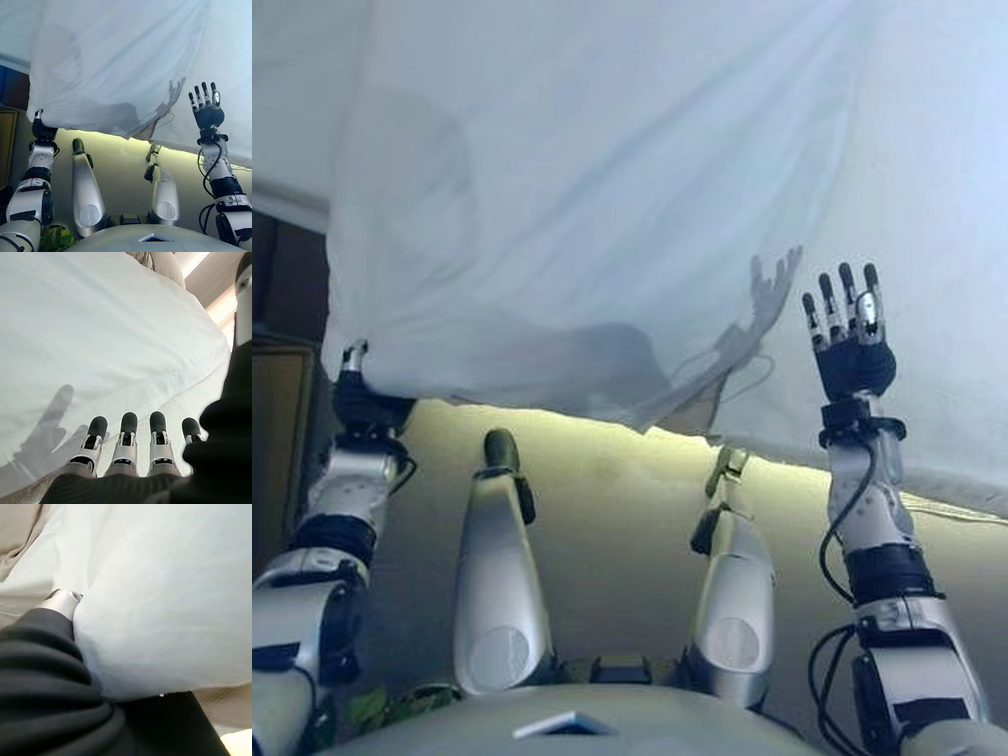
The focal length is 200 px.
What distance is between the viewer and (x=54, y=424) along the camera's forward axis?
0.184 m

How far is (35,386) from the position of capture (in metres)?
0.195

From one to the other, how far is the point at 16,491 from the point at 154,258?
3.906 ft

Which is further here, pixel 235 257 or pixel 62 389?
pixel 235 257

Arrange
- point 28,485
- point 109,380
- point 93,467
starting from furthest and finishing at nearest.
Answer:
1. point 109,380
2. point 28,485
3. point 93,467

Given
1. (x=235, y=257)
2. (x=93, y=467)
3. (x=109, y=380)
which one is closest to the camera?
(x=93, y=467)

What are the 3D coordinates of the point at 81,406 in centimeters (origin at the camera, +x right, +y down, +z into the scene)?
(-4.5, 2.8, 20.6)

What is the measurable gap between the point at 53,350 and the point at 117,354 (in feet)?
0.273

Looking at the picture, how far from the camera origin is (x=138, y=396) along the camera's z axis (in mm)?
262

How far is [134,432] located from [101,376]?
13.0cm

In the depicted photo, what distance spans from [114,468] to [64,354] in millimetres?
168

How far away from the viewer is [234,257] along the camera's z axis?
6.746ft

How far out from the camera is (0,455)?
0.515 ft

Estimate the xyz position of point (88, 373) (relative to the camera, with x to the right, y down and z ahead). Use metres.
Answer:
(-0.043, -0.004, 0.231)

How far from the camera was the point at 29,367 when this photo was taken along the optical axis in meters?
0.203

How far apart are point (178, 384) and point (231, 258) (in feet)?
7.825

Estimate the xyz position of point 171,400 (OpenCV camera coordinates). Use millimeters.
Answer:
(73, 37, 317)

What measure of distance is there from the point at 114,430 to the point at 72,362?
89 mm

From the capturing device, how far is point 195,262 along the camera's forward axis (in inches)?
83.33

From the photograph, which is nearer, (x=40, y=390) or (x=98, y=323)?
(x=40, y=390)

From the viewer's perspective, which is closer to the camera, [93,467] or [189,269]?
[93,467]

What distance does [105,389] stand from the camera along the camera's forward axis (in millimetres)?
233

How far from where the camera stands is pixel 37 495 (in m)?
0.157
